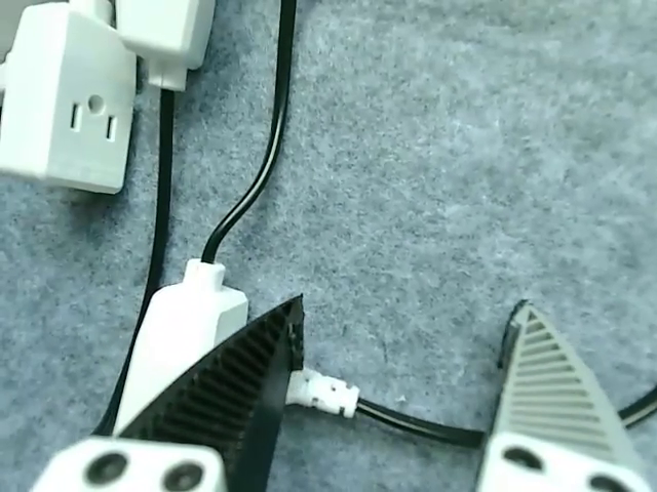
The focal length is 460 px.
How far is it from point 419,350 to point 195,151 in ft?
0.29

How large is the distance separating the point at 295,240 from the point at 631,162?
89mm

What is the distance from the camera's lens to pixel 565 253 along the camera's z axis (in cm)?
11.9

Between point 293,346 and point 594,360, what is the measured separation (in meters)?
0.08

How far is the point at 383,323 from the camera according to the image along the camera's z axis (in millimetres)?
130

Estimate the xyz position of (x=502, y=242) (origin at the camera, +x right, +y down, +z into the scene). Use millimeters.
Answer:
(46, -1, 122)

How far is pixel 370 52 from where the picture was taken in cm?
13.0

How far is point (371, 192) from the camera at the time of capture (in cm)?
13.0

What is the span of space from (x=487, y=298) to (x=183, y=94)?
0.11m

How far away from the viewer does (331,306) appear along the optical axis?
0.439 feet

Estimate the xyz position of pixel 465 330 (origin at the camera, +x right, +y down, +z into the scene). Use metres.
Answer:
(0.037, 0.023, 0.125)

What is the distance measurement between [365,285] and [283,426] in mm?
49

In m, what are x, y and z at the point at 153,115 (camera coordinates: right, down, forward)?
(-0.055, -0.041, 0.145)

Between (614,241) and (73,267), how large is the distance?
160 millimetres

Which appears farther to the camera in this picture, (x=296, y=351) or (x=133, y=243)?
(x=133, y=243)

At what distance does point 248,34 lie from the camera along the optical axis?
0.452 ft

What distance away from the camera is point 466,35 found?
124 mm

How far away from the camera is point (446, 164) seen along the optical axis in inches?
4.93

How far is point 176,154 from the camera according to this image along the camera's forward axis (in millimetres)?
144

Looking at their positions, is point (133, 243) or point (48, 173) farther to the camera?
point (133, 243)

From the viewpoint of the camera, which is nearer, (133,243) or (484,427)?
(484,427)
